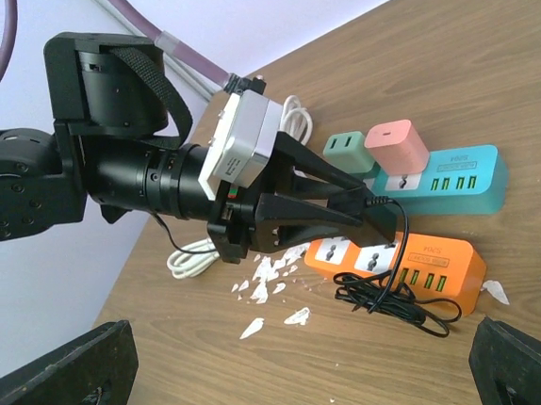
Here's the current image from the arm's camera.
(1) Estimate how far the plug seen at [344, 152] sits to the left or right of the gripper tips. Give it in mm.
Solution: Right by 38 millimeters
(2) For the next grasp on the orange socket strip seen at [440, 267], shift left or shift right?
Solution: Right
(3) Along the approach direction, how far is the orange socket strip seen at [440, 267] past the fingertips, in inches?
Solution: Approx. 6.1 inches
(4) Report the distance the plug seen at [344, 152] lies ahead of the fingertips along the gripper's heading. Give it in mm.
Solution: Approx. 265 millimeters
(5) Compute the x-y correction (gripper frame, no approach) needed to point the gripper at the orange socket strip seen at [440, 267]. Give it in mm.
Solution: Right by 101 millimeters / down by 81 millimeters
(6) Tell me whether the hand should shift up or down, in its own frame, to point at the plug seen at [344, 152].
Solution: Down
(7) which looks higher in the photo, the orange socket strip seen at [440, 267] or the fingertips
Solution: The orange socket strip seen at [440, 267]
